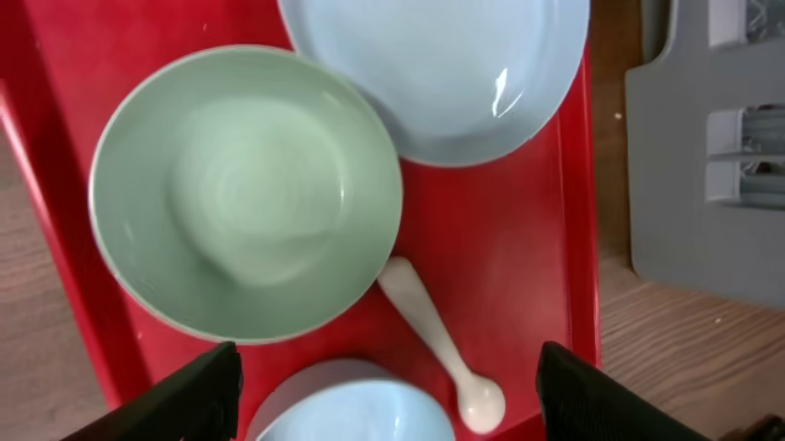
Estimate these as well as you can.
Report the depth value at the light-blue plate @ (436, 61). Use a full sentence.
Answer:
The range from the camera to the light-blue plate @ (436, 61) is 22.6 centimeters.
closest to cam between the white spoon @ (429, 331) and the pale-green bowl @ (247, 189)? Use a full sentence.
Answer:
Weighing the white spoon @ (429, 331) against the pale-green bowl @ (247, 189) for camera distance, the nearer is the pale-green bowl.
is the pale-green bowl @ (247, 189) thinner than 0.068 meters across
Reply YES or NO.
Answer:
NO.
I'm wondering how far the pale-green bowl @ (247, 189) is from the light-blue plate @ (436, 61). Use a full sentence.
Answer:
A straight line from the light-blue plate @ (436, 61) to the pale-green bowl @ (247, 189) would be 12.6 centimeters long.
